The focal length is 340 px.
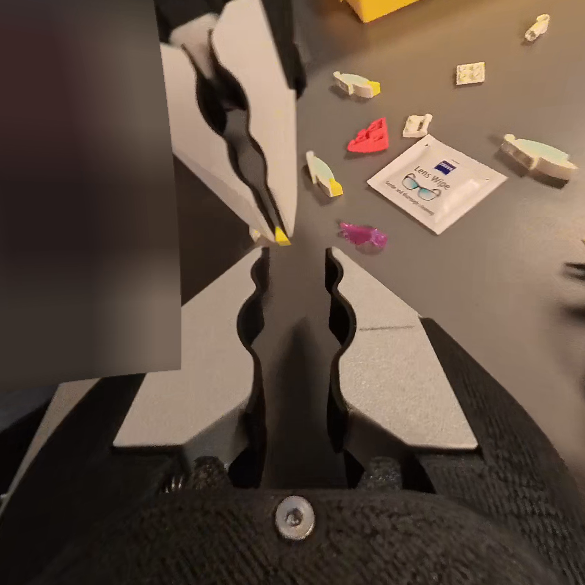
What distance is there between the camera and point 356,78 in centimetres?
24.3

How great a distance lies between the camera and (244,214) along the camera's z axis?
16.2cm

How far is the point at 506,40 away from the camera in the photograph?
228 millimetres

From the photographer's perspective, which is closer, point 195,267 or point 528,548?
point 528,548

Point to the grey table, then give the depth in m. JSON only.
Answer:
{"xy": [508, 271], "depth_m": 0.157}

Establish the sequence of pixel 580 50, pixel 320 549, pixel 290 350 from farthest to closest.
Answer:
pixel 580 50
pixel 290 350
pixel 320 549

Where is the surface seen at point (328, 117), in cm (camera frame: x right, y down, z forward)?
(2.7, -12.8, 24.5)

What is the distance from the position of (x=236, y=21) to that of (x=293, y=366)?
0.509ft

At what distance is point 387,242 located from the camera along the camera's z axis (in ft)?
0.596

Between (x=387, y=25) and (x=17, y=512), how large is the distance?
1.186 feet

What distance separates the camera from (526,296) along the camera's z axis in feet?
0.489

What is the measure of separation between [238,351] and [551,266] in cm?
14.9

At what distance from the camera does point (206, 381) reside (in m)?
0.078

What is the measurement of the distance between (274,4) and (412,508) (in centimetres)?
17.9

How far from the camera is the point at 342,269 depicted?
116 mm

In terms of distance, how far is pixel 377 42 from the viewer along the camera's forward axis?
27.0 cm

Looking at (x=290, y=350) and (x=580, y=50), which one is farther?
(x=580, y=50)

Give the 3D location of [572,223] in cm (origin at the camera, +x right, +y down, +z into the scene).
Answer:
(13.2, -3.2, 15.8)
